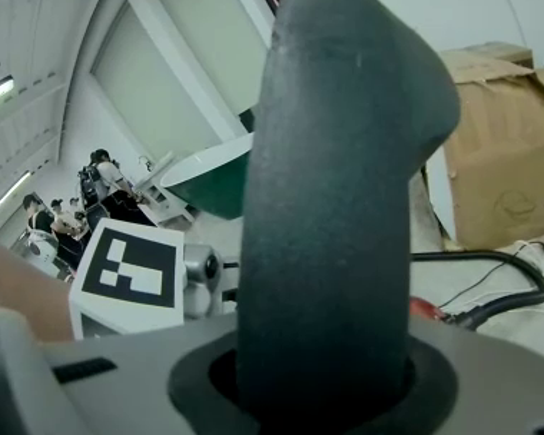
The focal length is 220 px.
From the lens, the black nozzle located at <335, 168> is about 50 millimeters away.
Measured from the camera, point <471, 135> is 366 millimeters away.
Seen from the camera, point <185, 221> lies at a depth of 2898 millimeters.
In the depth comparison of point <216, 109> and point <265, 23>, the closer one is point <265, 23>.
